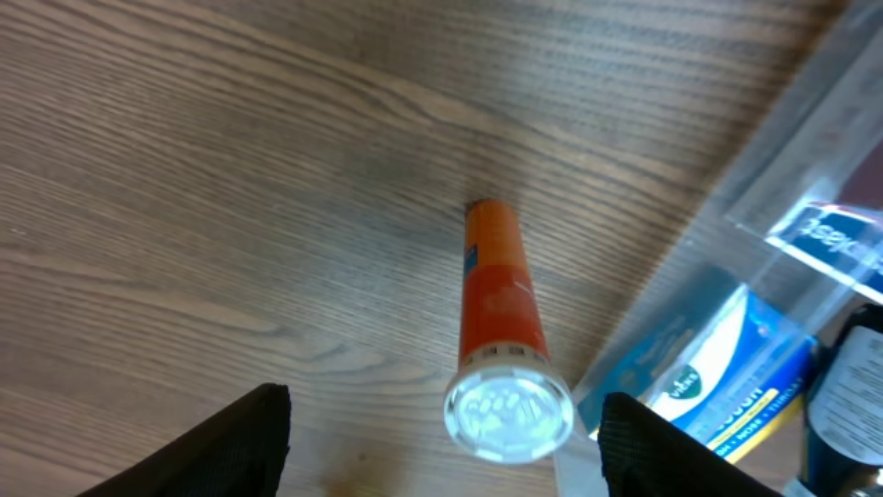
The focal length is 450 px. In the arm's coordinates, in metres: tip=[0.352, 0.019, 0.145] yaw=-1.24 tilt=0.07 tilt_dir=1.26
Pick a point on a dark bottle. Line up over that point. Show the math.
Dark bottle: pixel (842, 461)
Spot straight below the gripper: (460, 199)
Offset right in the image ≈ 0.176 m
Offset up in the image ≈ -0.096 m
Image right, in the arm's axes = (cos(yaw), sin(yaw)) = (cos(-1.24), sin(-1.24)) = (0.325, -0.946)
Image up, in the arm's axes = (-sin(yaw), cos(yaw)) = (0.946, 0.325)
Move = offset right · image right + offset up · image up = 0.176 · (0.325, -0.946) + (-0.096) · (0.946, 0.325) = (-0.034, -0.198) m
Goal = tip + move = (0.352, 0.019) + (-0.034, -0.198) = (0.318, -0.179) m
Length of the move = √((-0.034)² + (-0.198)²) = 0.201 m
Lined up to begin with (within 0.02 m)? 0.201 ≥ 0.02, so no
